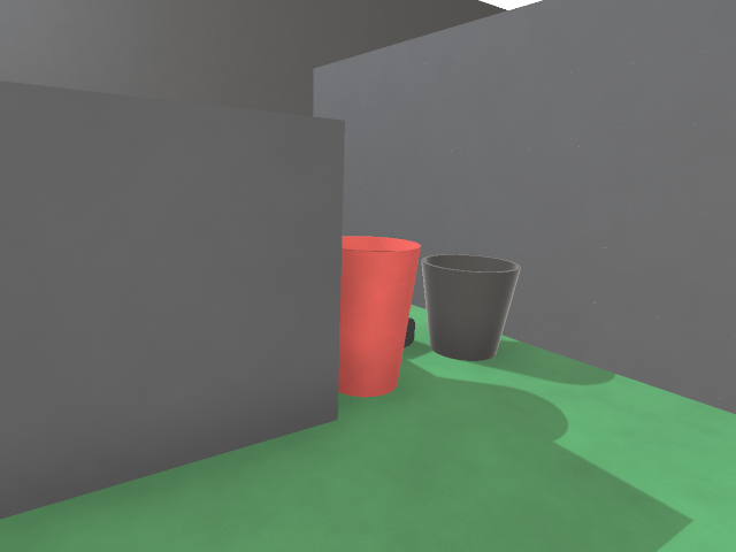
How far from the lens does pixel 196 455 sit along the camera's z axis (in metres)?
0.227

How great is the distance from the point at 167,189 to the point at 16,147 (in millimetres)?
52

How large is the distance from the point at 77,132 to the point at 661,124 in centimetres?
58.8

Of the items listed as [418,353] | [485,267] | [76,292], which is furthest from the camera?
[485,267]

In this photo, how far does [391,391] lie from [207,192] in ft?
0.589

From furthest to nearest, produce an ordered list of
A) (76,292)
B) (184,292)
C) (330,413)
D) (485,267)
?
(485,267) → (330,413) → (184,292) → (76,292)

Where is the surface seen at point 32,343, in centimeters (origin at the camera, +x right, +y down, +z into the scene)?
(-13.2, 2.7, 18.0)

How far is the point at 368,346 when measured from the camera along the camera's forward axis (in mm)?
289

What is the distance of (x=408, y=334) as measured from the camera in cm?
39.1

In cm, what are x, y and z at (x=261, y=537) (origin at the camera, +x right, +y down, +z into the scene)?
(-4.2, 10.4, 18.2)

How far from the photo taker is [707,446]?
0.845ft

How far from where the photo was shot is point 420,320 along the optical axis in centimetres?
46.9

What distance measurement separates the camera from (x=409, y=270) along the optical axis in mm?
287

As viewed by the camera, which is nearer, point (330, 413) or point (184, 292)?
point (184, 292)

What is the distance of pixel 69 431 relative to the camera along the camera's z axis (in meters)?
0.194

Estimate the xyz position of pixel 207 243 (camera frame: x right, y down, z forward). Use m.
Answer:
(-0.074, -0.015, 0.210)

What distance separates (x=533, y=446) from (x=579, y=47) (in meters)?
0.553

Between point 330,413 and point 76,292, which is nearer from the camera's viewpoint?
point 76,292

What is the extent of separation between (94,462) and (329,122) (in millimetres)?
192

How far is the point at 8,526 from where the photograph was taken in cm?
18.3

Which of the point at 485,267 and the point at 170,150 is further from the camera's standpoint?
the point at 485,267

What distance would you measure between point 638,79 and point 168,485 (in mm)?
627

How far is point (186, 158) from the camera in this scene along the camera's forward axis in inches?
7.79
